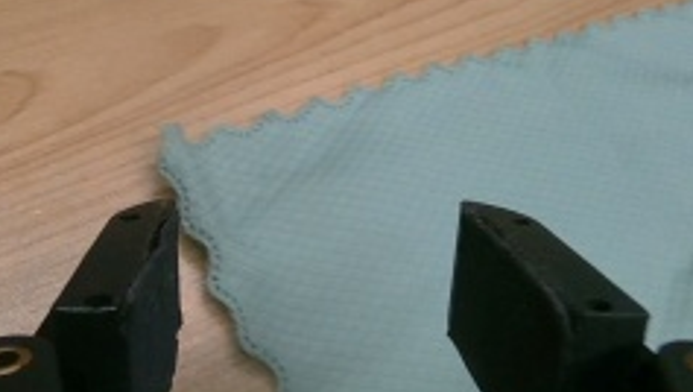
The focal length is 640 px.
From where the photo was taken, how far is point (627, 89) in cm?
21.4

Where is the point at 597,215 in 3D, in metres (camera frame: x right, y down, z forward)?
(0.066, 0.005, 0.180)

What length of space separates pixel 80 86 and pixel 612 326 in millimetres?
126

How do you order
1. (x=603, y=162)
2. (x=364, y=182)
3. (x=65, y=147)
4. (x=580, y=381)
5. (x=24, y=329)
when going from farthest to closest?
(x=603, y=162) → (x=364, y=182) → (x=65, y=147) → (x=24, y=329) → (x=580, y=381)

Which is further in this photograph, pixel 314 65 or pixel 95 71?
pixel 314 65

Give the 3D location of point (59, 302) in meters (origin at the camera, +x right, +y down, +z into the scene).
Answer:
(-0.032, 0.012, 0.067)

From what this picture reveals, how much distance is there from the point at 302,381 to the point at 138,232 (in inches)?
2.28

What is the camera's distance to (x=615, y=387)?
73 millimetres

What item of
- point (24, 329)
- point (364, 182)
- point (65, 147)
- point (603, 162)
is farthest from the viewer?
point (603, 162)

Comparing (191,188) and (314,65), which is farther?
(314,65)

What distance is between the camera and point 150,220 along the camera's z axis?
8.8 cm

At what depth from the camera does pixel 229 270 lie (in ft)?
0.442

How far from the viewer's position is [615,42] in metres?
0.226

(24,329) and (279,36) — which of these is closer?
(24,329)

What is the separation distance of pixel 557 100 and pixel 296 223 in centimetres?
9.7

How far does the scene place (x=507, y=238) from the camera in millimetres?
88

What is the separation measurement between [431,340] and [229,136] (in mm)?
67

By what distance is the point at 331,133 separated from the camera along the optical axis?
0.165 m

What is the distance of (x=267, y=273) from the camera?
13.8cm

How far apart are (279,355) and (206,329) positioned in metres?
0.016

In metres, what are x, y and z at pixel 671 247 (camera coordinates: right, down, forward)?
(0.085, 0.014, 0.183)

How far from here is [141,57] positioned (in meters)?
0.158

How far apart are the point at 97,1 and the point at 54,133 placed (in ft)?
0.148
